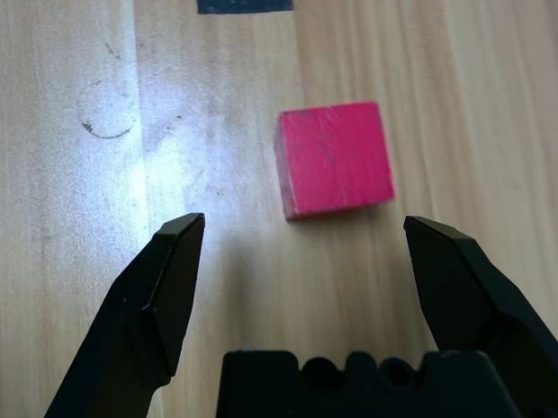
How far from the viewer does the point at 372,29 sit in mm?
178

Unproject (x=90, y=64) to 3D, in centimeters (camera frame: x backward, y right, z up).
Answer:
(-17.1, -9.2, 7.1)

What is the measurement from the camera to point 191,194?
0.165 meters

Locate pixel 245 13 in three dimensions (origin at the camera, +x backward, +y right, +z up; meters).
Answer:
(-0.178, -0.017, 0.099)

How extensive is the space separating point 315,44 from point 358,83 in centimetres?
2.9

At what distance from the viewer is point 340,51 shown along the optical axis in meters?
0.176

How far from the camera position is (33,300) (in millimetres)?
152

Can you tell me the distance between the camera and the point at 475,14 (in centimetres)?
18.0

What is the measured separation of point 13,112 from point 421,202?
19.7 centimetres

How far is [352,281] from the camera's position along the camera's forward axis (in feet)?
0.521

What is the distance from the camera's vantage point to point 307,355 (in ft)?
0.507

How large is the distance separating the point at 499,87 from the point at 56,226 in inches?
8.66

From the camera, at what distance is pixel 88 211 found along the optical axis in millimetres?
161

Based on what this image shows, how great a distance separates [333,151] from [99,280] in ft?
0.376

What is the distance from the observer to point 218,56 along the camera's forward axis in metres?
0.175

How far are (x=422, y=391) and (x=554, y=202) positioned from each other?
156mm

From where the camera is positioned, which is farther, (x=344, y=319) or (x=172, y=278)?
(x=344, y=319)

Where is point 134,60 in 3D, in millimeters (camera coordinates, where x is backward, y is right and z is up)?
(-172, -71, 73)

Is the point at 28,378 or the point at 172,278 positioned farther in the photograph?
the point at 28,378

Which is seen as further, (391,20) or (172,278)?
(391,20)

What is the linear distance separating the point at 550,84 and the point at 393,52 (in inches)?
3.10
